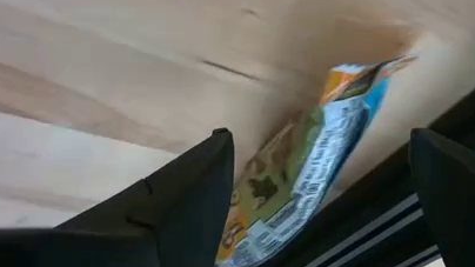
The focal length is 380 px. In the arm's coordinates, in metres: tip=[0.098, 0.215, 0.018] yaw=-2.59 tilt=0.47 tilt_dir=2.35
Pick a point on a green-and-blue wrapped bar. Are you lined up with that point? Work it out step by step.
Green-and-blue wrapped bar: pixel (303, 162)
Spot straight below the gripper: (329, 136)
Error right in the image ≈ -0.007 m
Error up in the image ≈ -0.012 m
Image right, in the arm's axes = (cos(yaw), sin(yaw)) = (cos(-2.59), sin(-2.59)) = (-0.852, -0.524)
Image up, in the arm's axes = (-sin(yaw), cos(yaw)) = (0.524, -0.852)
Move = error right * image right + error up * image up = -0.007 * (-0.852, -0.524) + (-0.012) * (0.524, -0.852) = (0.000, 0.014) m
New position = tip + move = (0.098, 0.215) + (0.000, 0.014) = (0.098, 0.229) m
Distance to move = sqrt(0.000^2 + 0.014^2) = 0.014 m
Lined up (within 0.02 m)? 0.014 < 0.02, so yes
